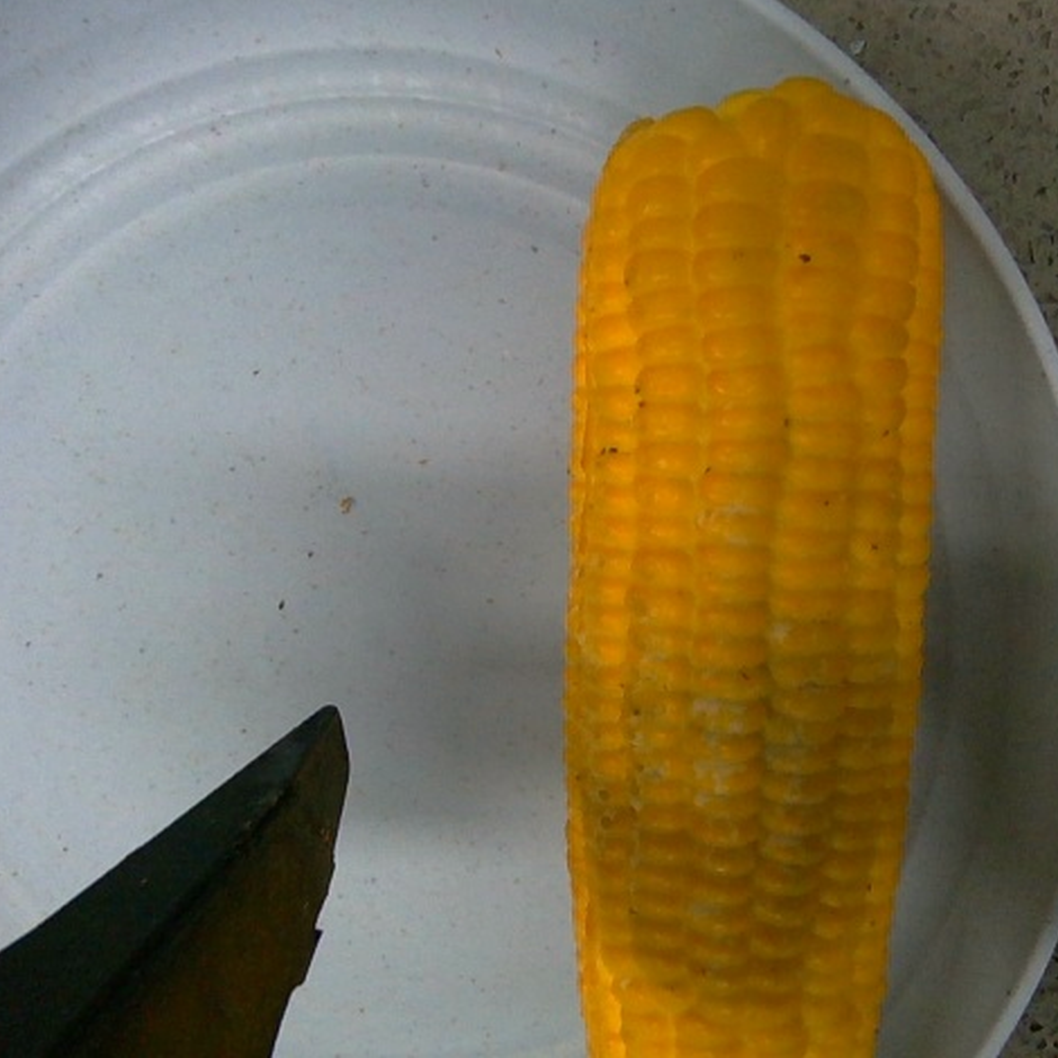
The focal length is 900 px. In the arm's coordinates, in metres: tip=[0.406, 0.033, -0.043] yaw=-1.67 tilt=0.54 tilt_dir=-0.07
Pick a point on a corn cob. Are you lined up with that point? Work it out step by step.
Corn cob: at (755, 563)
Spot straight below the gripper: (691, 724)
Error right in the image ≈ 0.006 m
Error up in the image ≈ 0.019 m
Image right, in the arm's axes = (cos(yaw), sin(yaw)) = (cos(-1.67), sin(-1.67)) = (-0.099, -0.995)
Image up, in the arm's axes = (-sin(yaw), cos(yaw)) = (0.995, -0.099)
Move = error right · image right + error up · image up = 0.006 · (-0.099, -0.995) + 0.019 · (0.995, -0.099) = (0.018, -0.008) m
New position = tip + move = (0.406, 0.033) + (0.018, -0.008) = (0.424, 0.025) m
Distance to move = √(0.018² + (-0.008)²) = 0.01970 m
Lined up (within 0.02 m)? 0.01970 < 0.02, so yes
